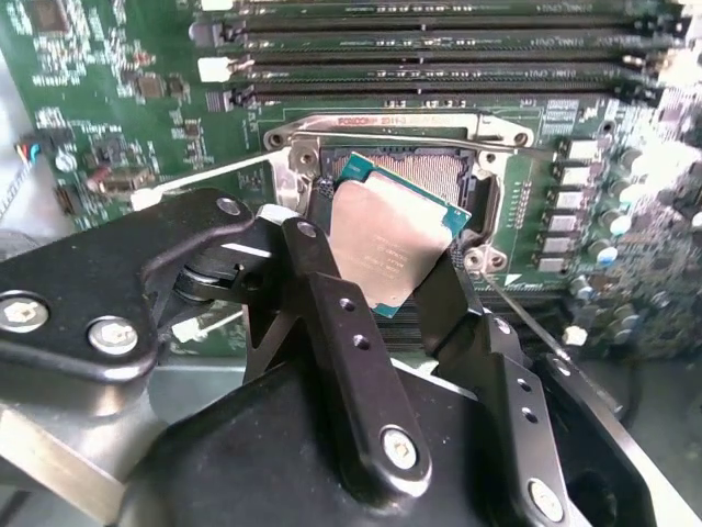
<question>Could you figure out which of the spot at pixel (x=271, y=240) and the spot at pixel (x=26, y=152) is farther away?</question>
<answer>spot at pixel (x=26, y=152)</answer>
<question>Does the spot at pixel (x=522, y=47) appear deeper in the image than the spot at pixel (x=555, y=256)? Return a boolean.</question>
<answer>False</answer>
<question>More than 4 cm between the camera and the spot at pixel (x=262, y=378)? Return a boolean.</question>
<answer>True</answer>
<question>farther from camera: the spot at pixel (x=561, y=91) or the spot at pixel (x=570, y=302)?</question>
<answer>spot at pixel (x=570, y=302)</answer>
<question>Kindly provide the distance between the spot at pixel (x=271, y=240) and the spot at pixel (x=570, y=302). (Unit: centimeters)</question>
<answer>15.0</answer>
